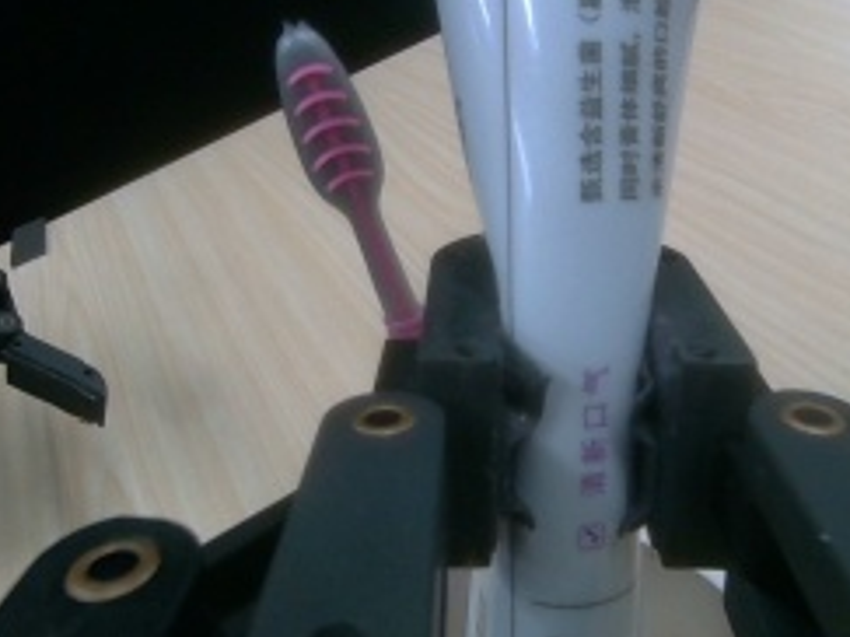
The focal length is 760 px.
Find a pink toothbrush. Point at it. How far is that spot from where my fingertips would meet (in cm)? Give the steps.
Where the fingertips would meet: pixel (540, 303), depth ~ 11.2 cm
Pink toothbrush: pixel (337, 141), depth ~ 12.4 cm
Ahead = object depth - fingertip depth = 12.4 - 11.2 = 1.2 cm
Right of the fingertips ~ -3.2 cm
Down from the fingertips ~ -2.5 cm
Straight-line distance = sqrt(ahead**2 + right**2 + down**2) = sqrt(1.2**2 + (-3.2)**2 + (-2.5)**2) = 4.2 cm
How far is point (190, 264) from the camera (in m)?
0.41
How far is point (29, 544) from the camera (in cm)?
29.0
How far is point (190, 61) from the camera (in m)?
0.64
